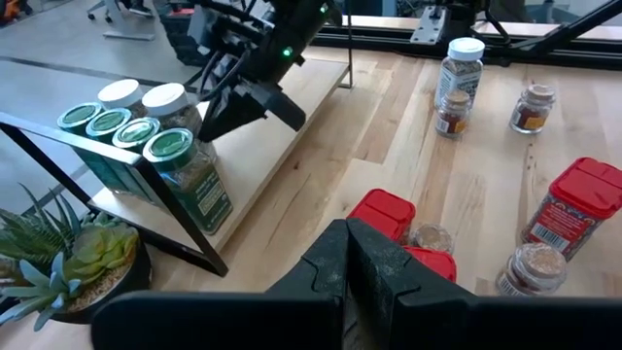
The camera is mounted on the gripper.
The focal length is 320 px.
object width the tiny jar seen at [535, 106] (cm)	4.1
the tiny jar seen at [535, 106] span (cm)	6.6
